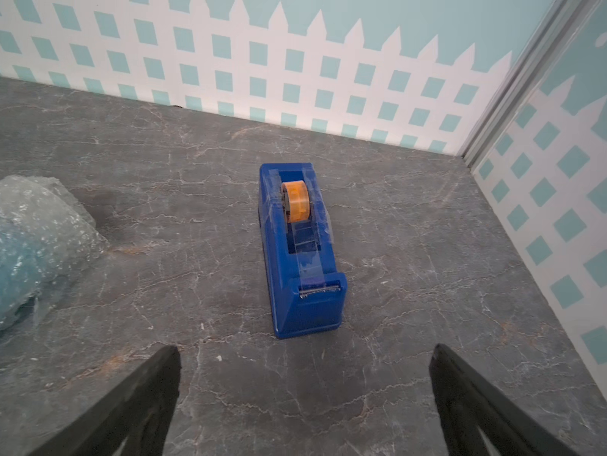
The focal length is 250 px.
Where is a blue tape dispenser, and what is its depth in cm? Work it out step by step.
Position in the image: (301, 253)
Edges: (291, 163), (313, 332)
Size in pixels = sqrt((313 - 291)**2 + (332 - 163)**2) = 170 px
Physical size ~ 16.0 cm
Depth = focal length * physical size / size in pixels = 250 * 16.0 / 170 = 23.5 cm
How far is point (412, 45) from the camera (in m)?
0.40
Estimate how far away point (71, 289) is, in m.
0.23
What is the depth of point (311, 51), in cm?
42.0
